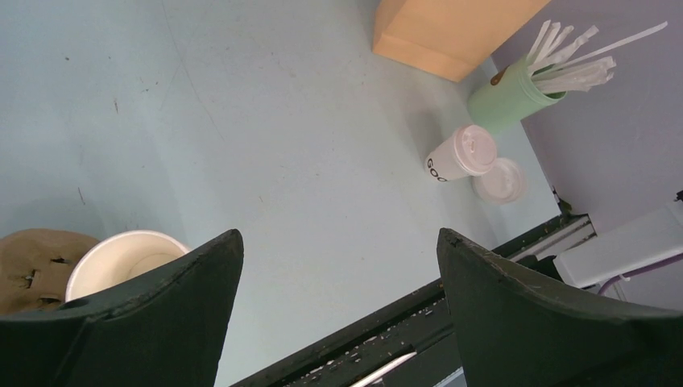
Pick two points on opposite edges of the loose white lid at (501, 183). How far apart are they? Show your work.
Physical size ≈ 10.0 cm
Endpoints: (482, 199), (519, 168)
Size in the image = √((519 − 482)² + (199 − 168)²) = 48 px
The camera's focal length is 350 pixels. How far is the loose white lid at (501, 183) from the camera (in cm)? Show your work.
Depth = focal length × physical size ÷ size in the image = 350 × 10.0 ÷ 48 = 72.9 cm
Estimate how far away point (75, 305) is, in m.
0.074
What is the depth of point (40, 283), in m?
0.400
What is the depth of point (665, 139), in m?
0.641
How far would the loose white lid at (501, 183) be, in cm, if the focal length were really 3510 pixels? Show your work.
Depth = focal length × physical size ÷ size in the image = 3510 × 10.0 ÷ 48 = 731.2 cm
